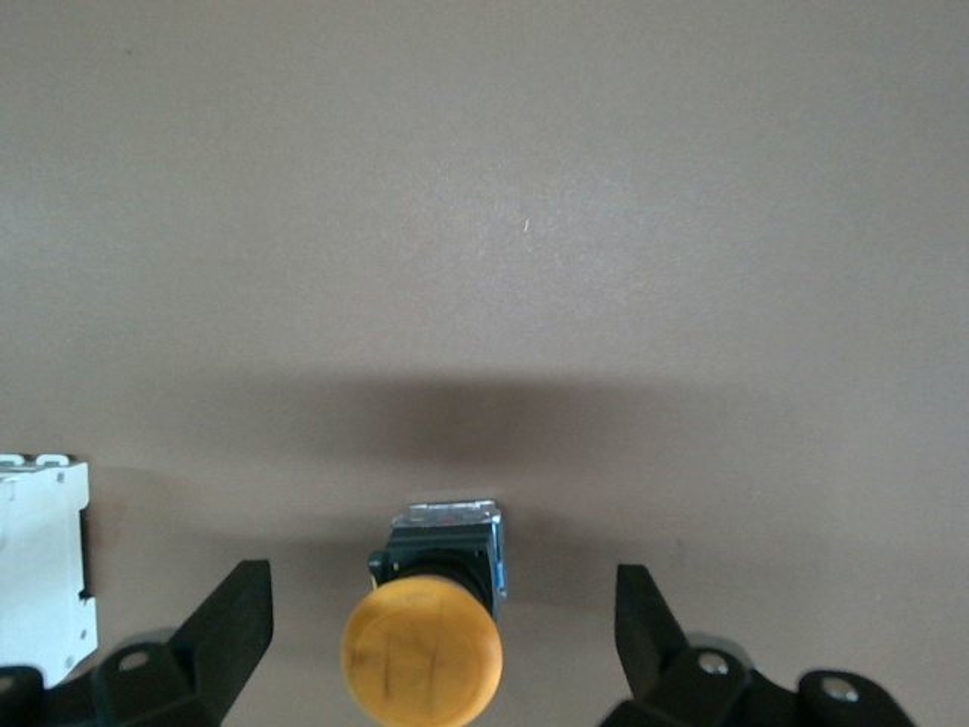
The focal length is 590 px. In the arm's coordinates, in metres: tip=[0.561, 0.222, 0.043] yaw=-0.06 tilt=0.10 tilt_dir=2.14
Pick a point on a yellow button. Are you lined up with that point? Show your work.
Yellow button: at (423, 655)
Spot straight below the gripper: (449, 579)
Error right in the image ≈ -0.003 m
Error up in the image ≈ -0.007 m
Image right, in the arm's axes = (cos(yaw), sin(yaw)) = (cos(-0.06), sin(-0.06)) = (0.998, -0.060)
Image up, in the arm's axes = (-sin(yaw), cos(yaw)) = (0.060, 0.998)
Move = error right × image right + error up × image up = -0.003 × (0.998, -0.060) + (-0.007) × (0.060, 0.998) = (-0.003, -0.007) m
Goal = tip + move = (0.561, 0.222) + (-0.003, -0.007) = (0.558, 0.215) m
Distance to move = √((-0.003)² + (-0.007)²) = 0.008 m
Lined up (within 0.02 m)? 0.008 < 0.02, so yes
